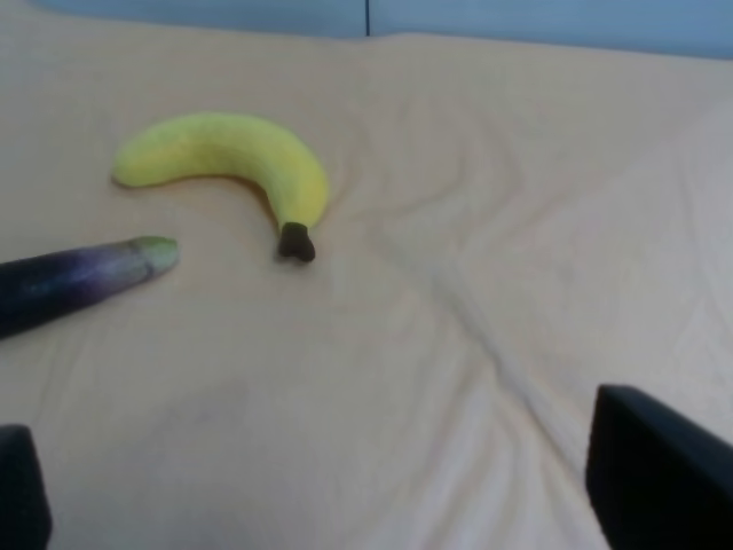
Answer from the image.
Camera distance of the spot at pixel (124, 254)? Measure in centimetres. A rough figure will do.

47

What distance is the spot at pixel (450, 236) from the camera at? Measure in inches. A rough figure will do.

20

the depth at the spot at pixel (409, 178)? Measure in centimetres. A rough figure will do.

55

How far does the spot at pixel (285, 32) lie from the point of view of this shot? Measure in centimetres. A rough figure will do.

69

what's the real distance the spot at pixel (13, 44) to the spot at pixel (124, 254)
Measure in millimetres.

329

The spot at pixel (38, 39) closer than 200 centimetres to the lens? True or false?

true

